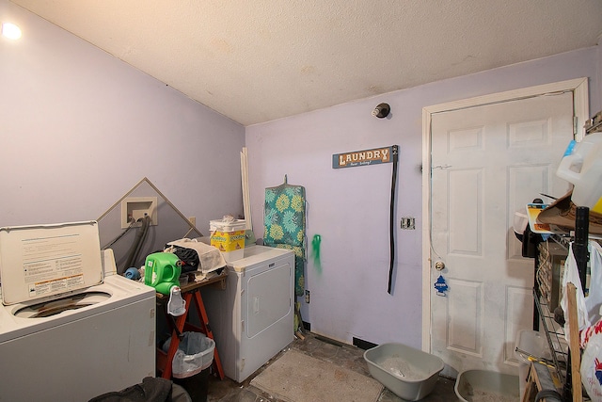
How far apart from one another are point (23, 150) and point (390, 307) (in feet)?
9.57

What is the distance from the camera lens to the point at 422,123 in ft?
6.82

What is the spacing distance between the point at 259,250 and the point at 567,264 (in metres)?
2.16

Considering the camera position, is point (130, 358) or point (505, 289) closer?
point (130, 358)

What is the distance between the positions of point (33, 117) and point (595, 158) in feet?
9.38

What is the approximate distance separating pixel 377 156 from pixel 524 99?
3.39 ft

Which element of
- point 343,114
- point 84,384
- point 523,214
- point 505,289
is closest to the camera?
point 84,384

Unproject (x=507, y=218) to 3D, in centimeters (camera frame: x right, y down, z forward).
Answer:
(143, 12, 178)

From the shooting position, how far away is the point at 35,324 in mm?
1092

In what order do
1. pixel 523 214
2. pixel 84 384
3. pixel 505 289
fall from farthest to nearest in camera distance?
pixel 505 289 > pixel 523 214 > pixel 84 384

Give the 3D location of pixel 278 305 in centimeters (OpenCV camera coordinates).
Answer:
(-20, 95, 234)

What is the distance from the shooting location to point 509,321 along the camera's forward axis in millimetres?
1800

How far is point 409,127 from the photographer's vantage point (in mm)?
2146

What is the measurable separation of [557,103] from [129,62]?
123 inches

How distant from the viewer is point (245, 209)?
3.11 meters

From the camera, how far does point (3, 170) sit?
5.18 ft

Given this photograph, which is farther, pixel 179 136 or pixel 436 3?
pixel 179 136

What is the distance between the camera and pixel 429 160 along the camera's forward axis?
205cm

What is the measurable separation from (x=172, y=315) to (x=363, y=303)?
1602mm

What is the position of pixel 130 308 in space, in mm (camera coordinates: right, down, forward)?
(-923, 580, 1389)

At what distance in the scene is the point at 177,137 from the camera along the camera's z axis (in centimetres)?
246

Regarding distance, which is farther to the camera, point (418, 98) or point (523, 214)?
point (418, 98)

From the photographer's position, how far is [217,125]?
2822 mm
